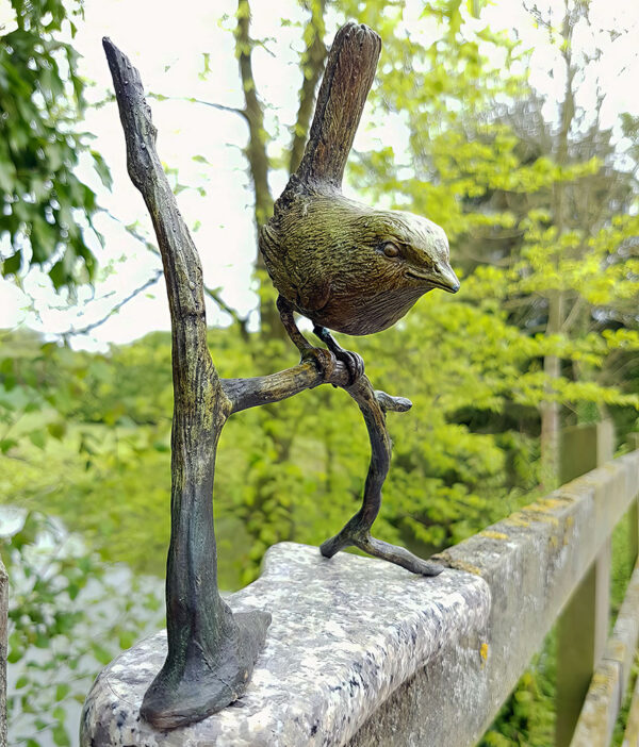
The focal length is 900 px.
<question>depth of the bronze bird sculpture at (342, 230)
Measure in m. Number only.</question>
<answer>0.323</answer>
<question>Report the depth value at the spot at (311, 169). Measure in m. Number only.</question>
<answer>0.359</answer>
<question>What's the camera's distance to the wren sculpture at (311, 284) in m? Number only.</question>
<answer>0.326</answer>
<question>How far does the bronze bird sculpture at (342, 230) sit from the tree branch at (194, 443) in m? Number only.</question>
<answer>0.095</answer>
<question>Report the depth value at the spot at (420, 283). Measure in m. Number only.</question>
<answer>0.318</answer>
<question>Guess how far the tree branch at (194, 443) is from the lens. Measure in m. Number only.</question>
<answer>0.285</answer>
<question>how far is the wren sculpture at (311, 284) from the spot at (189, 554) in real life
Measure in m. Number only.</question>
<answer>0.106</answer>
